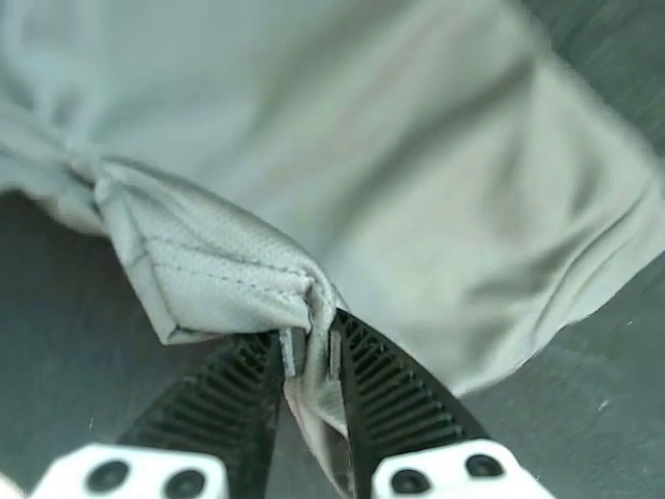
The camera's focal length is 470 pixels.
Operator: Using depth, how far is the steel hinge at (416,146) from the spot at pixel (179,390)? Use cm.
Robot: I don't see the steel hinge anywhere in the frame.
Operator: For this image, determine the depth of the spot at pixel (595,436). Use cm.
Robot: 21.5 cm
